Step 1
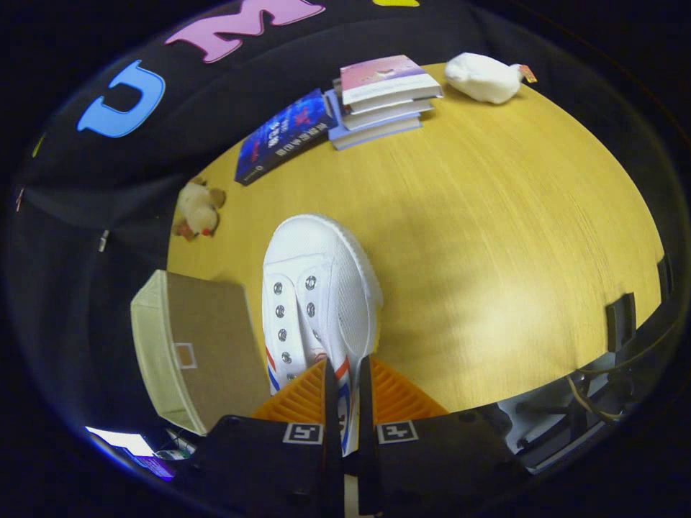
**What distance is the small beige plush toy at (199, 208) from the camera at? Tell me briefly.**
Approximately 473 millimetres.

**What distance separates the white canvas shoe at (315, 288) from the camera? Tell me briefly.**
134 millimetres from the camera.

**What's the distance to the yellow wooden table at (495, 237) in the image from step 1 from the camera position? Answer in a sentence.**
The depth is 240 millimetres.

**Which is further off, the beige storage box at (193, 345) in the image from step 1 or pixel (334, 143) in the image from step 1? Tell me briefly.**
pixel (334, 143) in the image from step 1

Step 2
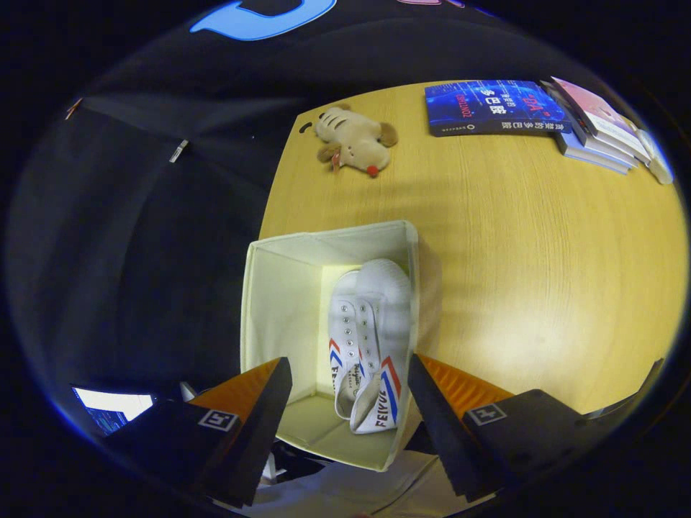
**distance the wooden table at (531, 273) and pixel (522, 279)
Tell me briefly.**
Estimated: 17 millimetres.

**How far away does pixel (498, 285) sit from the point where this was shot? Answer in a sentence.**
I'd estimate 266 millimetres.

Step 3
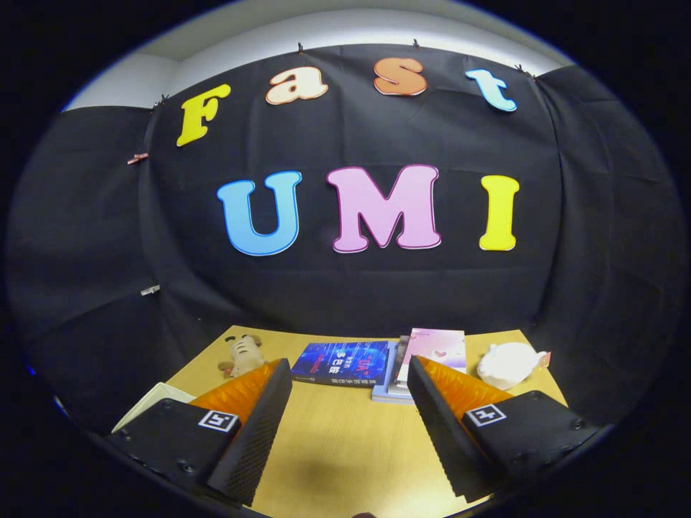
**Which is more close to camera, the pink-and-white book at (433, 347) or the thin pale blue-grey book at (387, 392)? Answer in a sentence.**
It looks like the thin pale blue-grey book is nearer.

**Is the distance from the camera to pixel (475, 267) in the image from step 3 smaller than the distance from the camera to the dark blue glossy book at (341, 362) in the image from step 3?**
No

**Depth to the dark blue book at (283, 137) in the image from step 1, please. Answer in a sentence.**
The depth is 393 millimetres.

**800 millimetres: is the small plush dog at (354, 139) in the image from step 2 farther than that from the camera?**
No

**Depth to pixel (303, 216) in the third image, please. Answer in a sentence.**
I'd say 776 millimetres.

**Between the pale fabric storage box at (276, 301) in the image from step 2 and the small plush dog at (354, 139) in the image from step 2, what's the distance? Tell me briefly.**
Close to 329 millimetres.

